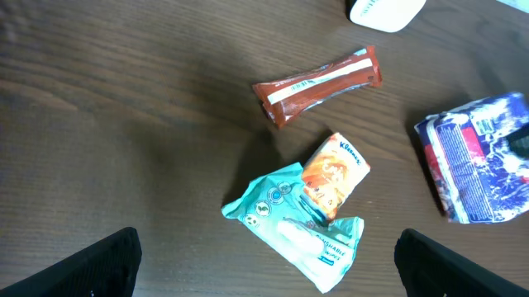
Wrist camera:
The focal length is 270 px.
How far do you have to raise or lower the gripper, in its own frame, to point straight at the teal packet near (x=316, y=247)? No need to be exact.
0.09 metres down
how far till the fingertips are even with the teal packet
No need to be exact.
roughly 0.09 metres
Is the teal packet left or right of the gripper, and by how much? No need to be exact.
0.04 metres right
